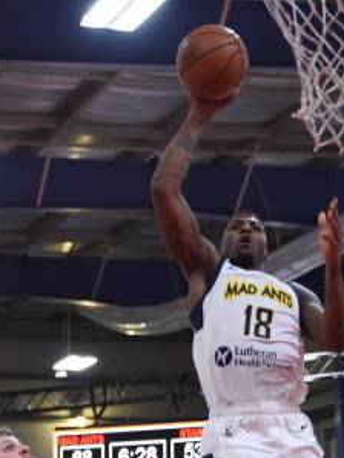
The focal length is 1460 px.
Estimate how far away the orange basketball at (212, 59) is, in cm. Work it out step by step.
Endpoints: (211, 23), (211, 104)
Actual span ≈ 31.1 cm
Span in the image = 104 - 23 = 81 px
Distance from the camera = focal length * actual span / span in the image = 1460 * 31.1 / 81 = 560.6 cm
